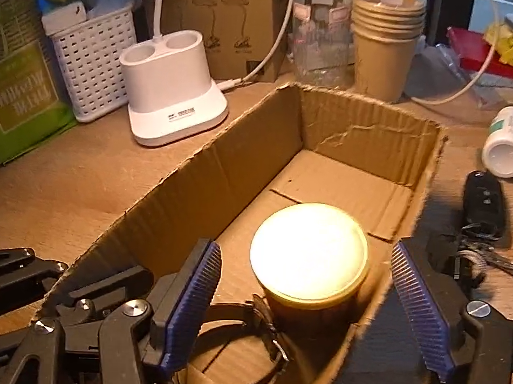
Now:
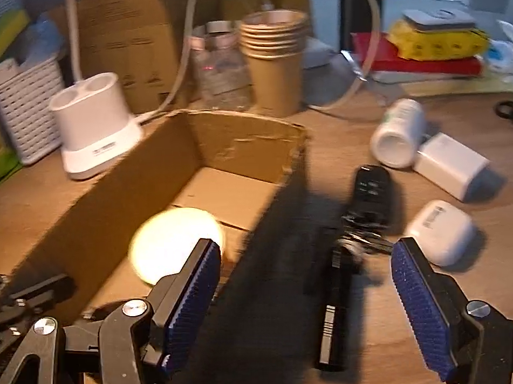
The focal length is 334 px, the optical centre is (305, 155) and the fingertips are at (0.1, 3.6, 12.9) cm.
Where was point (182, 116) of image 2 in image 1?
[293, 90]
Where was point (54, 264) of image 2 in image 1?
[131, 254]
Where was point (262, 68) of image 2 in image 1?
[372, 50]
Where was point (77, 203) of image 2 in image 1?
[165, 182]
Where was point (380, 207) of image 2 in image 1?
[494, 218]
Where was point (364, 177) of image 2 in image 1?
[478, 184]
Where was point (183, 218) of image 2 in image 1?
[318, 218]
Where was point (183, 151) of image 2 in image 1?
[287, 130]
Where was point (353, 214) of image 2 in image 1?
[471, 223]
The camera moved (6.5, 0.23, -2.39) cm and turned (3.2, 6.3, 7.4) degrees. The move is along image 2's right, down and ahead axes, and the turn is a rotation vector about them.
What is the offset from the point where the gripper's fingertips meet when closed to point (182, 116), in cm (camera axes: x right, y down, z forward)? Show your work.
Match in image 1: (293, 90)
Lens distortion: too large to triangulate
Depth by eye ≈ 27.6 cm
Right of the camera ≈ -10.8 cm
Down from the camera ≈ -3.4 cm
Offset = (right, down, depth) − fingertips = (-10.8, -3.4, 27.6) − (0.1, 3.6, 12.9) = (-10.9, -7.0, 14.7) cm
Between the fingers? no
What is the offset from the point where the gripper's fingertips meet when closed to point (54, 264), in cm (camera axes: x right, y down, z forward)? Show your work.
Match in image 1: (131, 254)
Lens distortion: too large to triangulate
Depth by eye ≈ 16.9 cm
Right of the camera ≈ -17.0 cm
Down from the camera ≈ 7.4 cm
Offset = (right, down, depth) − fingertips = (-17.0, 7.4, 16.9) − (0.1, 3.6, 12.9) = (-17.1, 3.8, 4.0) cm
Between the fingers? no
